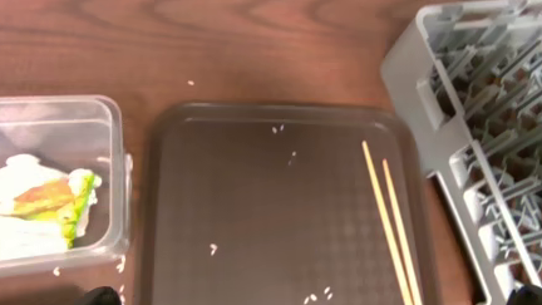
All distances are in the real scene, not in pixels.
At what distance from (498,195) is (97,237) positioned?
376mm

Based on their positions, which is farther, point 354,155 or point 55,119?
point 354,155

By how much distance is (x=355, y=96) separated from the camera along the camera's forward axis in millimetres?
503

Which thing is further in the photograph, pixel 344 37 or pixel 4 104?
pixel 344 37

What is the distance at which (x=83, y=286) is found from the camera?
387mm

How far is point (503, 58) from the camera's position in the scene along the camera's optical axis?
0.522 m

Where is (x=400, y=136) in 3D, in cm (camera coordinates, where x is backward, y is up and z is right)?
(-47.8, 2.0, 15.7)

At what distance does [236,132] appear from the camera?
0.461 m

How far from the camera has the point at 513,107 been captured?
508 mm

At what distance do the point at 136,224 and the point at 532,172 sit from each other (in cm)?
45.9

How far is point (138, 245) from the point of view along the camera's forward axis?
0.403 m

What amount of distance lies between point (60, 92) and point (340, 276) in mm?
354

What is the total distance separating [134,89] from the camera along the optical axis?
0.471 m

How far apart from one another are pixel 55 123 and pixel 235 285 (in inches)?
8.57

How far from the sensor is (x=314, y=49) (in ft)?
1.716

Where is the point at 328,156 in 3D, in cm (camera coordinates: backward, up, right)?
(-46.1, -0.4, 6.6)

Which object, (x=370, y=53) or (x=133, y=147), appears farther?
(x=370, y=53)

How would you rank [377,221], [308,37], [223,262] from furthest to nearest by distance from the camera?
[308,37] → [377,221] → [223,262]

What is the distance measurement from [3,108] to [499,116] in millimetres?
535

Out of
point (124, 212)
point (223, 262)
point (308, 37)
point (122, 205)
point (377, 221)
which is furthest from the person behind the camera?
point (308, 37)

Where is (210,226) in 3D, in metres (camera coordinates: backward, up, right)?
(-0.418, -0.075, -0.060)

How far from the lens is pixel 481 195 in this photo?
38.8cm

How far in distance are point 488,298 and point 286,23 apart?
402 mm
